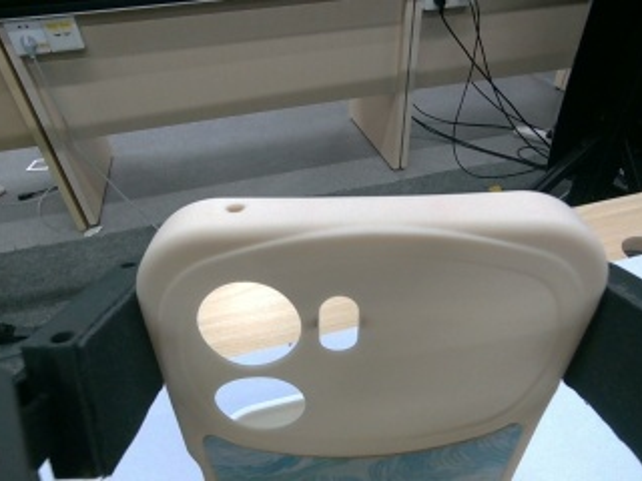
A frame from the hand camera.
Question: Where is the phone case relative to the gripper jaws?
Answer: The phone case is between the two dark gripper jaws.

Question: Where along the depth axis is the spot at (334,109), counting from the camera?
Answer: 2273 millimetres

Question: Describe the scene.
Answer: A cream phone case with camera cutouts and a blue patterned area is held up between two dark gripper jaws. Behind it are wooden desk panels, a grey carpeted floor and some loose black cables. A white power outlet with a plug is at the upper left.

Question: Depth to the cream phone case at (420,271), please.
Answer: 73 millimetres

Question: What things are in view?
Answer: Phone case, gripper jaws, cables, power outlet, desk panels, carpet

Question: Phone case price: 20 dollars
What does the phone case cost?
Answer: 20 dollars

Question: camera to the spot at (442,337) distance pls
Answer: 80 millimetres

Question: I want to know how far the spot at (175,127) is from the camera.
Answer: 2182 millimetres

